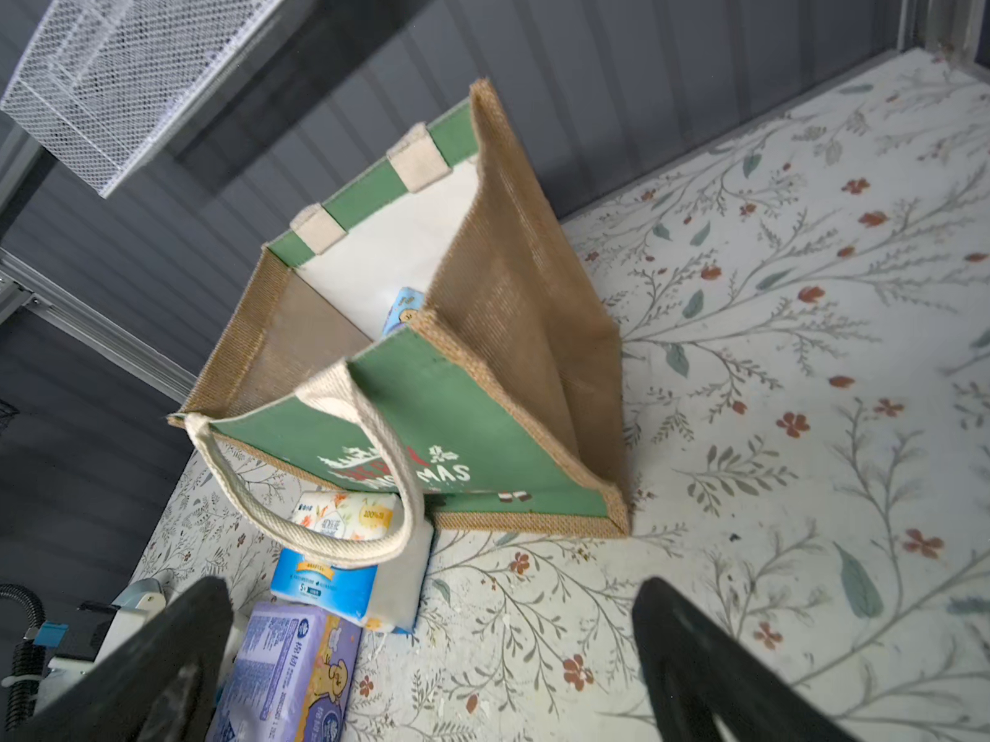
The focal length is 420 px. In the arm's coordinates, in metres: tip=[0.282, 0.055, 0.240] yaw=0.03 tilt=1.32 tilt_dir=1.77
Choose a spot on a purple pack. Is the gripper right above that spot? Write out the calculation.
Purple pack: at (286, 694)
Going straight down, the gripper lands at: (672, 735)
Error right in the picture ≈ -0.251 m
Error up in the picture ≈ 0.031 m
Picture right, in the arm's axes = (cos(yaw), sin(yaw)) = (cos(0.03), sin(0.03)) = (1.000, 0.030)
Picture up, in the arm's axes = (-sin(yaw), cos(yaw)) = (-0.030, 1.000)
Move = error right * picture right + error up * picture up = -0.251 * (1.000, 0.030) + 0.031 * (-0.030, 1.000) = (-0.252, 0.023) m
Goal = tip + move = (0.282, 0.055) + (-0.252, 0.023) = (0.030, 0.078) m
Length of the move = sqrt((-0.252)^2 + 0.023^2) = 0.253 m
Lined up (within 0.02 m)? 0.253 >= 0.02, so no
